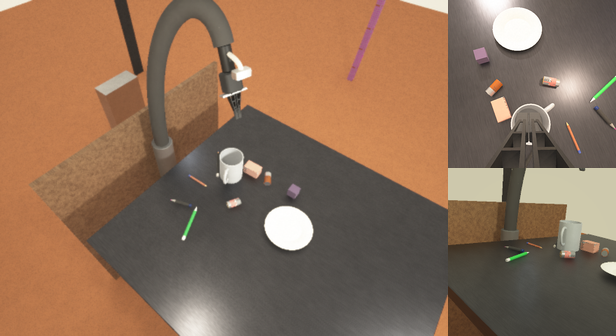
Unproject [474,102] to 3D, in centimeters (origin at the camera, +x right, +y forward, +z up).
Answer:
(-17.7, 44.5, -5.7)

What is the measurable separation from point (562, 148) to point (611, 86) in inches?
10.01

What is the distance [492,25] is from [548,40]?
19.6cm

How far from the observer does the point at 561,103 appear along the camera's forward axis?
46.2cm

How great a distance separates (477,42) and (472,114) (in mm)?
241

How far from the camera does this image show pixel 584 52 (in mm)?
509

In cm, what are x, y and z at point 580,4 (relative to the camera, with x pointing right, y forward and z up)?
(18.2, 55.7, 30.2)

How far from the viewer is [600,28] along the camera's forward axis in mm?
537

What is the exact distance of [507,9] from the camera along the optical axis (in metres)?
0.513

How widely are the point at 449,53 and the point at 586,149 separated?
525 mm

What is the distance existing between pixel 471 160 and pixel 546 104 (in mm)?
266

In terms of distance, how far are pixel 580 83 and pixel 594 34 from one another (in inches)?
7.58

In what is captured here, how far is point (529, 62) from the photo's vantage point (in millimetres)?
487

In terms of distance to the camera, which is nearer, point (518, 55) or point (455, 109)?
point (455, 109)

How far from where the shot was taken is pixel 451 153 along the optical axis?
408 mm

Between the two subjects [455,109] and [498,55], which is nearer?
[455,109]

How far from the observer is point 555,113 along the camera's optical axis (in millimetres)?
453

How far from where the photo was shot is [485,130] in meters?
0.428

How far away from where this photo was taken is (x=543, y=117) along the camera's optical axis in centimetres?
41.7

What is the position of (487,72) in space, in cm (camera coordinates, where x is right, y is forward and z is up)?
(-14.5, 47.0, 3.5)
